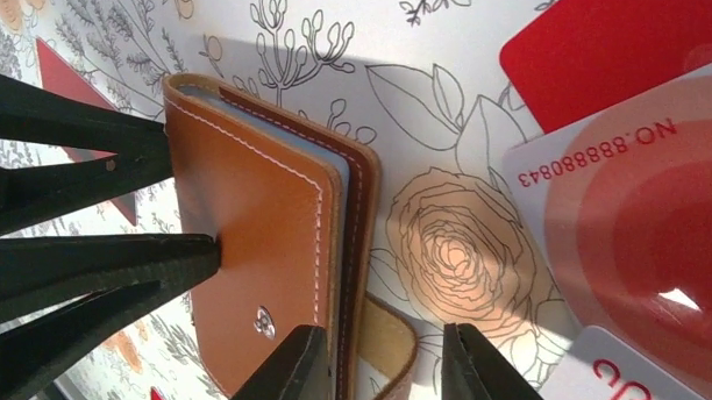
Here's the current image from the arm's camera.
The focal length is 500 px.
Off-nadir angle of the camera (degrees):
48°
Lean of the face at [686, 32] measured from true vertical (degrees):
88°
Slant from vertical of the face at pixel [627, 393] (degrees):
89°
